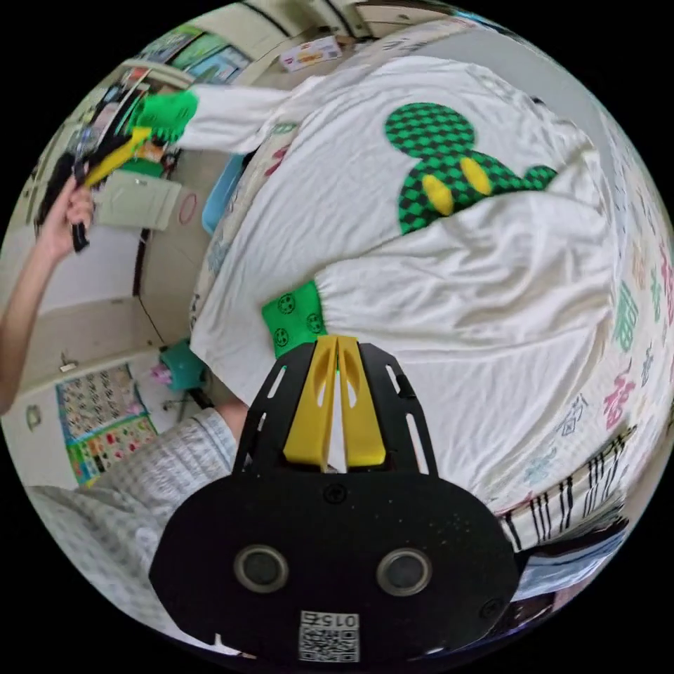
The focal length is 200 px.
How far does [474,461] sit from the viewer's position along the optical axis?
0.696 ft

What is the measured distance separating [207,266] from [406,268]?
1.169 ft

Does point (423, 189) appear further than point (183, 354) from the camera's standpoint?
No

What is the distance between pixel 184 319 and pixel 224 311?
136.0 centimetres

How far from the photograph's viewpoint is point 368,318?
217mm

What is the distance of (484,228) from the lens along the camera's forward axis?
0.150 meters

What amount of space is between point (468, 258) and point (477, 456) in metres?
0.255

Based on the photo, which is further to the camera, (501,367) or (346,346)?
(501,367)

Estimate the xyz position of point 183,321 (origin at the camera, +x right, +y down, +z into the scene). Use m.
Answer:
(-1.189, -0.156, 1.236)

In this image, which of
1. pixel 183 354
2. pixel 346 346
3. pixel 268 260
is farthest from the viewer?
pixel 183 354

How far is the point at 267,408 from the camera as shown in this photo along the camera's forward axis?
0.241 ft

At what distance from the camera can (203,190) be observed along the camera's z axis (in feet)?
3.034

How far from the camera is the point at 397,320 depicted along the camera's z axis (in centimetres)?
20.6

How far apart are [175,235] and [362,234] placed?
1.734 m

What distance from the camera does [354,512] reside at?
0.040 meters

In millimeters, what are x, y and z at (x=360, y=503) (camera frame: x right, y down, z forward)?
(6, 43, 42)

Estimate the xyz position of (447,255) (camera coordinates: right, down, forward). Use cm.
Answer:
(11.0, -8.7, 17.2)

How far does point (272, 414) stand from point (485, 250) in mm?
228

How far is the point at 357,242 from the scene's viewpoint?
20.8cm

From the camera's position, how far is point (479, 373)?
189mm

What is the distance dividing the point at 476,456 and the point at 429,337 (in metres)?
0.192

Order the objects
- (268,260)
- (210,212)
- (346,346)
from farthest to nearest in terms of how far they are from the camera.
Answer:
(210,212) → (268,260) → (346,346)
